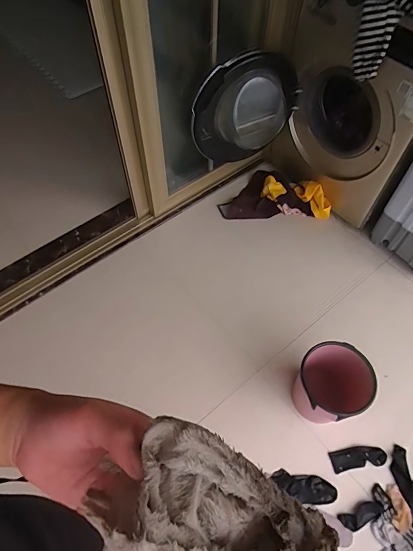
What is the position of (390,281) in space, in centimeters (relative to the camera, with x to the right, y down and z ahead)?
(76.7, 2.7, 154.2)

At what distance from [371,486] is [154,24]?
219.4 centimetres

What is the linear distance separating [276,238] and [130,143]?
74.6 cm

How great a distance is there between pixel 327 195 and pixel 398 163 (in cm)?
33.3

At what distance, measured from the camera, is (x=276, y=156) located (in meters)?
1.758

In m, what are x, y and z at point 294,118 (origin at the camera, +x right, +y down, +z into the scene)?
(0.376, -0.666, 1.571)

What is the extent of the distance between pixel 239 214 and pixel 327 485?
3.690ft

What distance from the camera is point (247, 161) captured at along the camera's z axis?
1.754 m

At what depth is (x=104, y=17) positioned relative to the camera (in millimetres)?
1125

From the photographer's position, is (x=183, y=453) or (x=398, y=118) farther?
(x=398, y=118)

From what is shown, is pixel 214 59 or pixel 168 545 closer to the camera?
pixel 168 545

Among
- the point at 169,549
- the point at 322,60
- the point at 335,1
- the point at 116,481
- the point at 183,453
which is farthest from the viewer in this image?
the point at 322,60

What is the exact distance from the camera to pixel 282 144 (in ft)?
5.561

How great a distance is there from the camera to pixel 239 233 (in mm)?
1695

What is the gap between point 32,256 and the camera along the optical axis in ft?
5.219

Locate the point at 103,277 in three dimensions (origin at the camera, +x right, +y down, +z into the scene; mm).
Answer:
(-442, 7, 1592)

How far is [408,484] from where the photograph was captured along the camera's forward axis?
1150 millimetres

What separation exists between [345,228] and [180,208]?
2.491 ft

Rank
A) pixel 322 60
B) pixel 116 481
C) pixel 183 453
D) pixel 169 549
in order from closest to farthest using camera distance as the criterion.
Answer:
pixel 169 549, pixel 183 453, pixel 116 481, pixel 322 60

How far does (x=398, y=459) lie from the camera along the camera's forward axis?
46.51 inches

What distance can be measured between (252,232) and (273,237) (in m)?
0.098

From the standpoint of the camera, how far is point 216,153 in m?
1.533

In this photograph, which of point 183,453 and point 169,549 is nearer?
point 169,549
